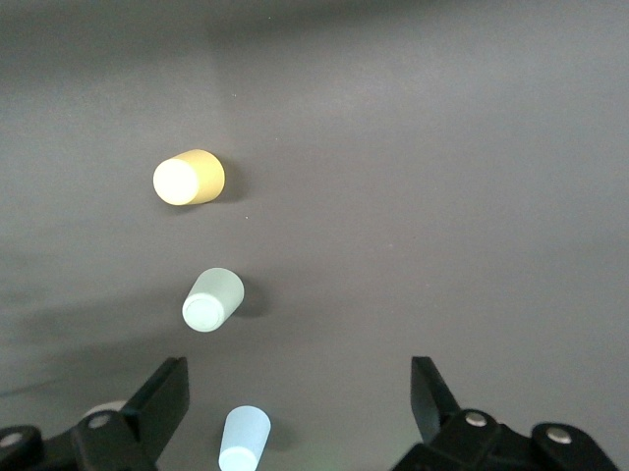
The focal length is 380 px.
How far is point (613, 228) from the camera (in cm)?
56.5
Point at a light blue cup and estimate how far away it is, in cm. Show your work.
Pixel: (246, 440)
Opposite edges: (222, 435), (264, 445)
Size in the image = √((264 − 222)² + (445 − 435)²) = 43 px
Actual size ≈ 6.7 cm
Depth = focal length × actual size ÷ size in the image = 380 × 6.7 ÷ 43 = 59.2 cm
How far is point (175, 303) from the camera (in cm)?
59.0
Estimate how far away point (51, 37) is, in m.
0.502
